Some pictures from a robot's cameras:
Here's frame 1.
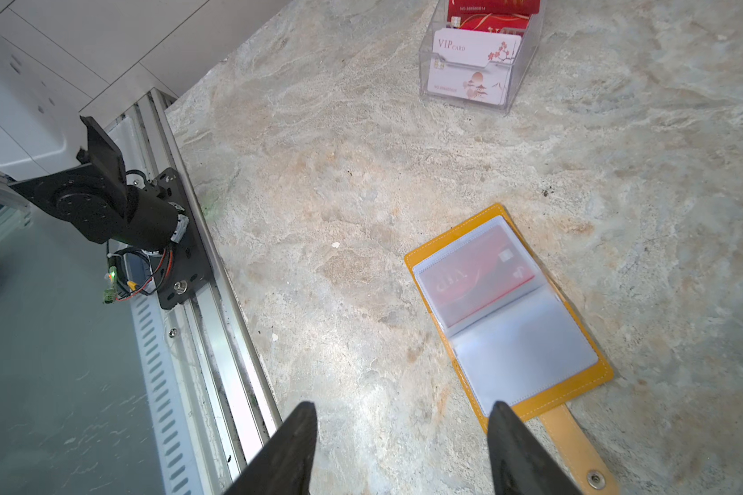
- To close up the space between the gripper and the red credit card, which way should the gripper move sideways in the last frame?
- right
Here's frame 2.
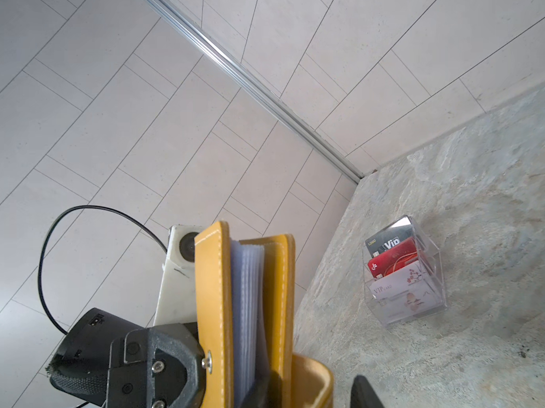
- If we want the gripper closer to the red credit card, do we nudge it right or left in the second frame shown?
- right
